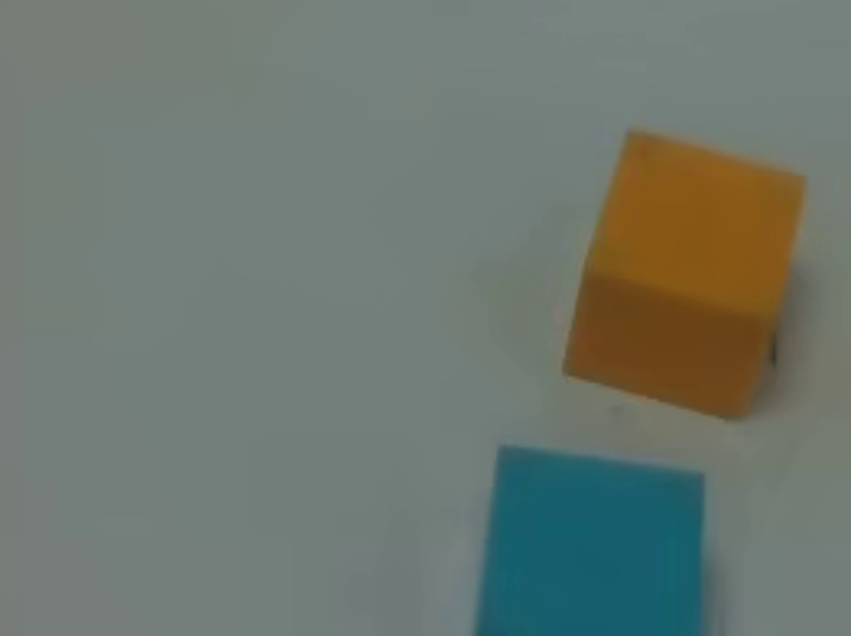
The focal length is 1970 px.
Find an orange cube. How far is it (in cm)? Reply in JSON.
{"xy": [686, 264], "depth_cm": 40.1}
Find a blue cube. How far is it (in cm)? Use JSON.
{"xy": [592, 569], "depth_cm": 35.8}
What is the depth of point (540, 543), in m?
0.360
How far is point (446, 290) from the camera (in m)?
0.440
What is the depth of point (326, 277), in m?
0.439
